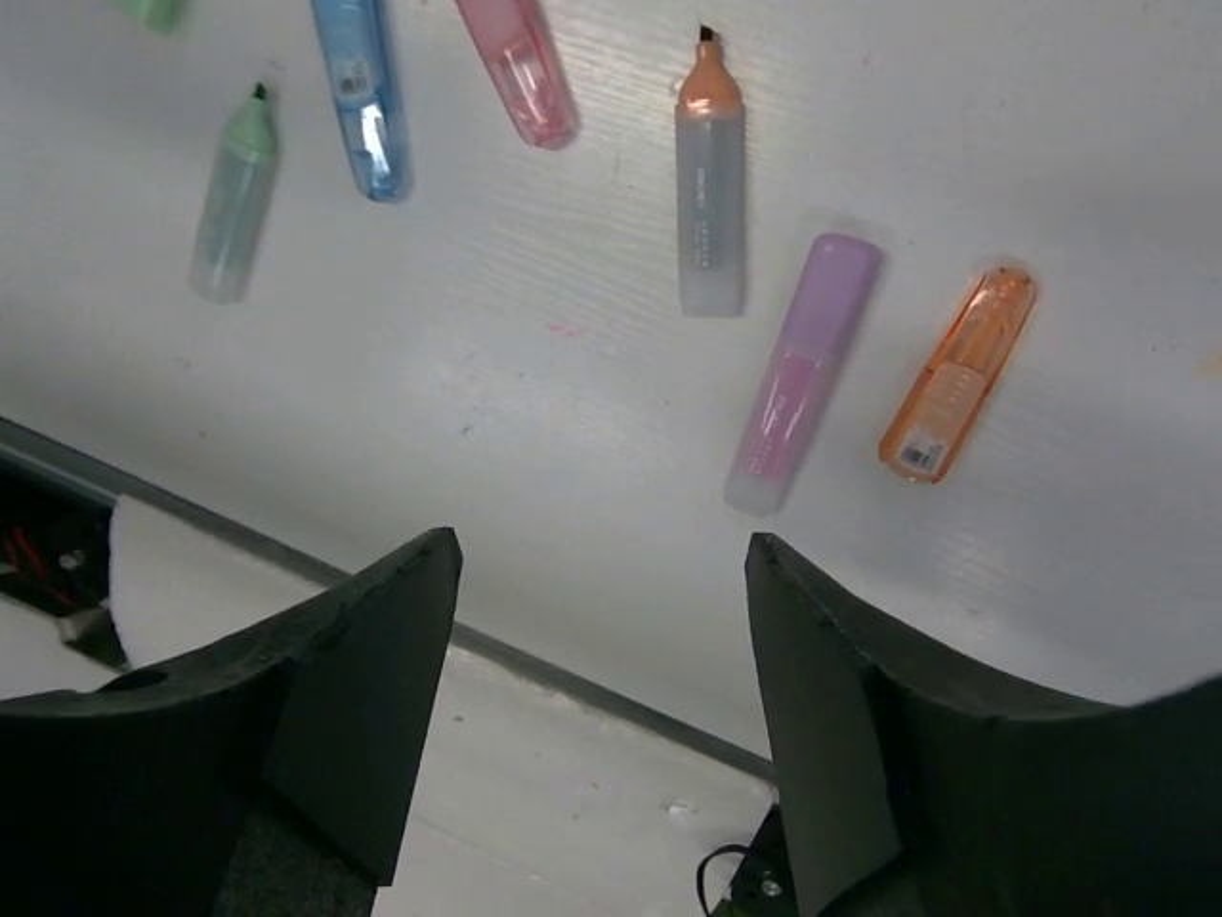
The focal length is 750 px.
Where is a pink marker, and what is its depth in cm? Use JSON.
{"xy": [842, 266], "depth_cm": 27.4}
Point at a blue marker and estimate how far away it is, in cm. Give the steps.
Location: (354, 37)
Edge pixels: (334, 104), (398, 93)
Size in the image = sqrt((398 - 334)**2 + (104 - 93)**2) = 65 px
Physical size ~ 2.6 cm
Distance = focal length * physical size / size in the image = 750 * 2.6 / 65 = 30.0 cm
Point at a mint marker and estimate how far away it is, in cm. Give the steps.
Location: (243, 172)
Edge pixels: (212, 301), (265, 86)
Size in the image = sqrt((265 - 212)**2 + (301 - 86)**2) = 221 px
Physical size ~ 10.3 cm
Distance = focal length * physical size / size in the image = 750 * 10.3 / 221 = 35.0 cm
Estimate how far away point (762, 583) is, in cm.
13.5
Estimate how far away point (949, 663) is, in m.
0.084
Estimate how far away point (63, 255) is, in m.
0.388
